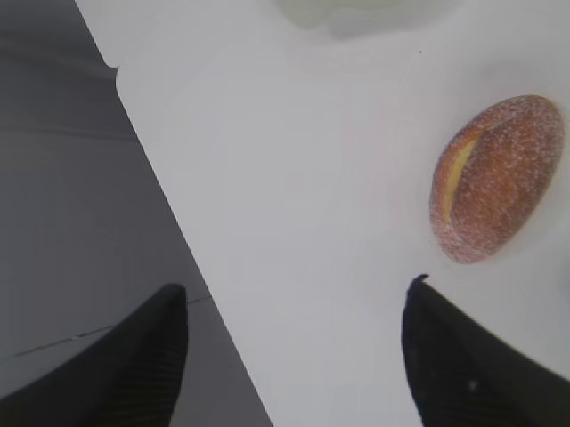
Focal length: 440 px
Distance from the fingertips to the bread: 19 cm.
